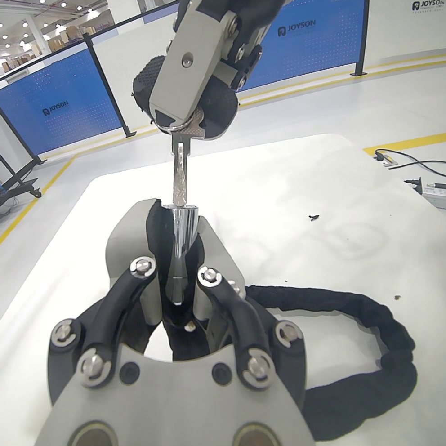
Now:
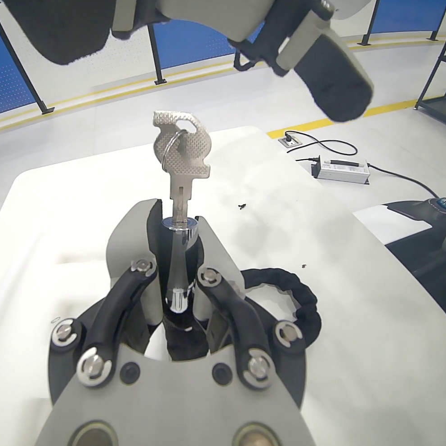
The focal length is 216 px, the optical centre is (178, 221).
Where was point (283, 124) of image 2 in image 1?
[373, 142]
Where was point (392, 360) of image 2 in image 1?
out of view
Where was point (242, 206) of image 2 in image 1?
[314, 217]
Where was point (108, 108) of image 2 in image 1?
hidden
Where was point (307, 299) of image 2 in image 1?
[400, 342]
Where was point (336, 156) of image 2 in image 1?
[442, 179]
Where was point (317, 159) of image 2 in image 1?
[417, 182]
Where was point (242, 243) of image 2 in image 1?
[310, 259]
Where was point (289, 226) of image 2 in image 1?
[378, 245]
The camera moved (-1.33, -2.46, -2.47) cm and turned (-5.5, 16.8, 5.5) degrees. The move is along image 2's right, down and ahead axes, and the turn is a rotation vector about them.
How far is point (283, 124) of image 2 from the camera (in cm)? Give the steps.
In image 1: (373, 142)
Lens distortion: too large to triangulate
Depth ≈ 160.3 cm
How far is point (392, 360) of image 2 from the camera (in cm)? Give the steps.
In image 1: out of view, so can't triangulate
Depth ≈ 19.1 cm
